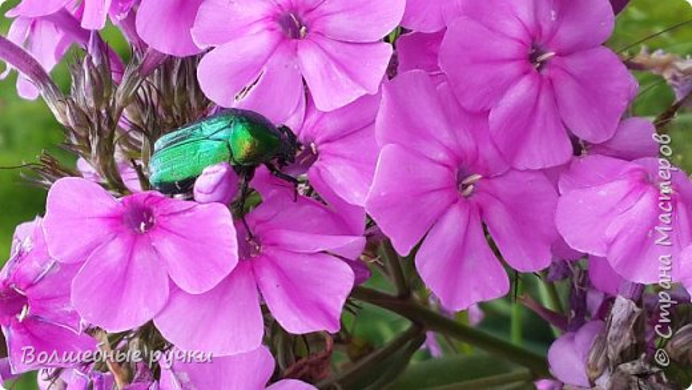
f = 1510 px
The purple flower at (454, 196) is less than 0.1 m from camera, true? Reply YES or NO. NO
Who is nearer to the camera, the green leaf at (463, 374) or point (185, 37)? point (185, 37)
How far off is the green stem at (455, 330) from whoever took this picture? 0.222 m
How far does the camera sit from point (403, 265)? 0.217 m
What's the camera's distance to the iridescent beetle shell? 0.181 m
